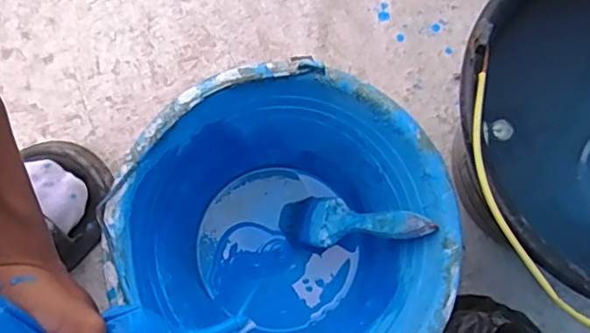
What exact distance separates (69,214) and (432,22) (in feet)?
1.391

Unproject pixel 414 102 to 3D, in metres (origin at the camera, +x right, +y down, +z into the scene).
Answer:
(0.126, -0.068, 0.585)

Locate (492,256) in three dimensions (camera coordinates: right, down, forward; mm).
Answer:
(199, 90, 556)

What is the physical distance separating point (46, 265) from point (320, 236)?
249mm

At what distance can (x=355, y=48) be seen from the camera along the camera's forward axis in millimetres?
598

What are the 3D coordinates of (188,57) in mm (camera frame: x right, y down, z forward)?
(-114, -117, 594)

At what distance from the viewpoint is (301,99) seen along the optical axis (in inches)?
17.40

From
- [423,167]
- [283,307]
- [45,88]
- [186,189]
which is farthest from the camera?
[45,88]

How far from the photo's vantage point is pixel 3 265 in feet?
0.942

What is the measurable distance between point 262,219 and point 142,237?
0.153 meters

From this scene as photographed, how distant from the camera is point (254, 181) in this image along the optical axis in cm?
54.8

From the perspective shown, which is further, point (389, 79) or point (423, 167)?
point (389, 79)

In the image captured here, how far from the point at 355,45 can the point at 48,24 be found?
1.092 feet

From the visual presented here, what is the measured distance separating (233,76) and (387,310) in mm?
219

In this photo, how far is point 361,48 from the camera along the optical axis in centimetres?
59.8

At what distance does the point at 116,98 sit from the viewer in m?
0.580

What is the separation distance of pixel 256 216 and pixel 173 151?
0.144 m

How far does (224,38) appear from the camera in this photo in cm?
59.9

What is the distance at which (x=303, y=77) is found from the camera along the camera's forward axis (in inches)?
16.52

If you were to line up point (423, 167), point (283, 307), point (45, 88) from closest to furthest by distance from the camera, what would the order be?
point (423, 167), point (283, 307), point (45, 88)

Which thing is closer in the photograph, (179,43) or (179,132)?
(179,132)

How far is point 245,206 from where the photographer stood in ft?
1.793

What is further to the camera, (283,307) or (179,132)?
(283,307)
